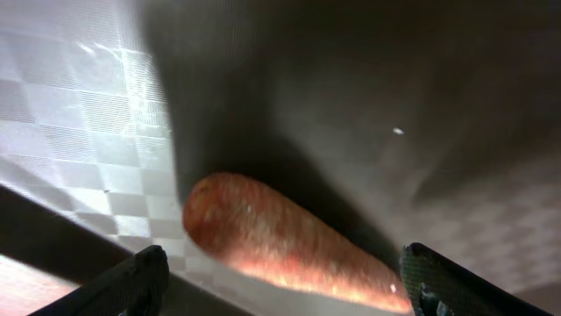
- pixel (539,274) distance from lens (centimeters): 15.5
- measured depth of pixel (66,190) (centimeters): 9.5
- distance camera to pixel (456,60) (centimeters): 7.3
